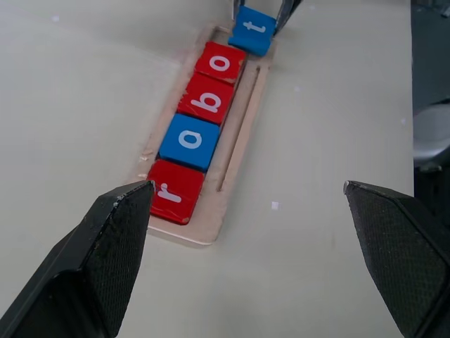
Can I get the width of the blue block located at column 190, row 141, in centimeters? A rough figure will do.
Around 3 cm.
